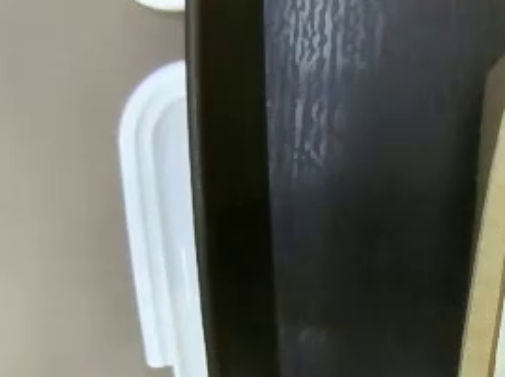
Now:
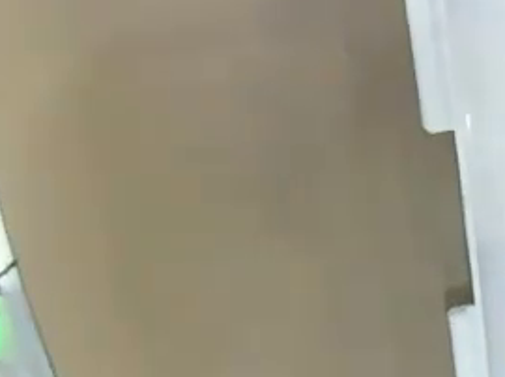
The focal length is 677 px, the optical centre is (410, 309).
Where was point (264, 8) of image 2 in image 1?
[39, 246]
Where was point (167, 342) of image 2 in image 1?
out of view
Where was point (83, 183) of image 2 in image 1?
out of view
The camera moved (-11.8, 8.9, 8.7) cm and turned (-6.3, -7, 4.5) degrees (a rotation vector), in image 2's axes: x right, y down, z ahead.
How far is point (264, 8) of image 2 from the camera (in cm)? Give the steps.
In image 1: (39, 246)
Lens distortion: too large to triangulate
Depth ≈ 32.1 cm
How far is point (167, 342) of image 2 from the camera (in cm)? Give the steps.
In image 1: out of view, so can't triangulate
Depth ≈ 39.5 cm
